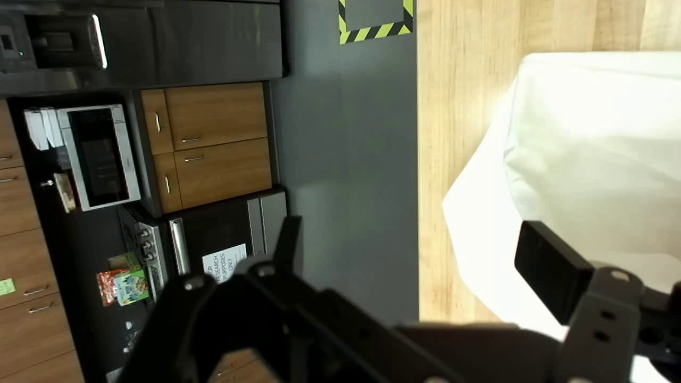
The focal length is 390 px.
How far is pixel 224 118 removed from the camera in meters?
2.338

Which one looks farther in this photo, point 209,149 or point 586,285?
point 209,149

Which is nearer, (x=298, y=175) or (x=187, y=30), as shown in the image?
(x=187, y=30)

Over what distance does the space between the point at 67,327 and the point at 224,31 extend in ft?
6.318

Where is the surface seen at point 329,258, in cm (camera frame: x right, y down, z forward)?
(-7.0, 41.9, 242.9)

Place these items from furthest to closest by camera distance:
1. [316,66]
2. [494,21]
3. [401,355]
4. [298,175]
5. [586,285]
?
[298,175] → [316,66] → [494,21] → [586,285] → [401,355]

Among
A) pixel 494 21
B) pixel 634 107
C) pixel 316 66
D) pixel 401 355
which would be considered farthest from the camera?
pixel 316 66

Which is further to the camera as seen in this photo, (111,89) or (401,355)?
(111,89)

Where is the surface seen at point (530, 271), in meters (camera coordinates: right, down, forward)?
(0.073, 0.031, 0.151)

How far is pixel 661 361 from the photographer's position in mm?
113

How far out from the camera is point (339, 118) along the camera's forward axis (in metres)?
2.046

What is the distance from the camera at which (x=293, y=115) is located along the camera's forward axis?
2.403 metres

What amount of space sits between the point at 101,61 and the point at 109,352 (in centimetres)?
194.3

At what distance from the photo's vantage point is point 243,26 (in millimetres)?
2069

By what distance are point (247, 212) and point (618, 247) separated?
93.68 inches

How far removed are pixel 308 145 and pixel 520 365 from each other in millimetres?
2295

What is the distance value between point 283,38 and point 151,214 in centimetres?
127.9

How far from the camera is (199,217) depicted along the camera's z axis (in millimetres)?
2298

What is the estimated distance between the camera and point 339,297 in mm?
94

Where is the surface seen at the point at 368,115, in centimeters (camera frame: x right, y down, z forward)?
(13.2, -36.3, 186.8)

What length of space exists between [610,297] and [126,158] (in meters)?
2.464

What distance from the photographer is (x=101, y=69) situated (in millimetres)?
1787

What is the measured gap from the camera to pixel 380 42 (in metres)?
1.710
